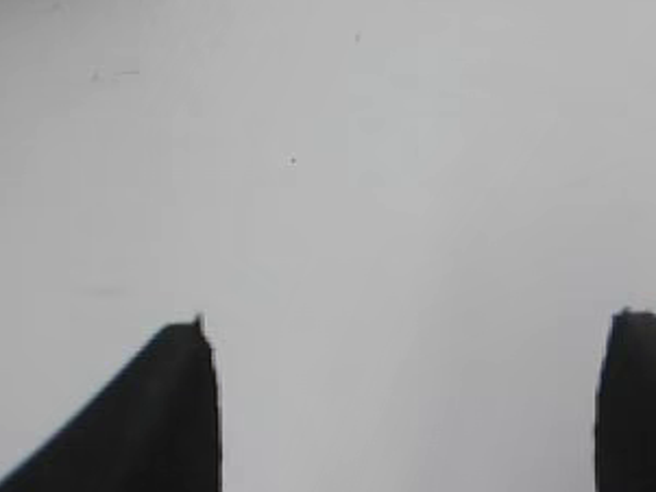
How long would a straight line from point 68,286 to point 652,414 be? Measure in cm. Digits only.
30.9

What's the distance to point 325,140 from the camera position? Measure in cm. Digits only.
40.5

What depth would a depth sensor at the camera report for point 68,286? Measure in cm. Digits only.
38.4

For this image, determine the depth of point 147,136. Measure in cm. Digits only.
41.3

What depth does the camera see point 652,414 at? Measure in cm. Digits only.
9.9

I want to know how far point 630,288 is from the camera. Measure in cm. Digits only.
36.5

